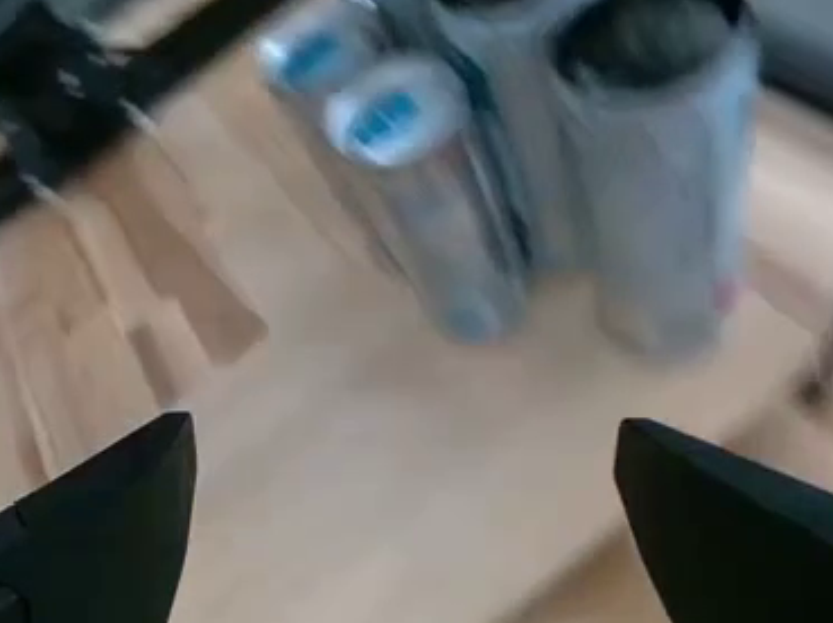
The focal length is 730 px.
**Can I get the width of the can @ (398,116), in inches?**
1.8 inches.

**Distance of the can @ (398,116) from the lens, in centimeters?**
26.3 centimeters.

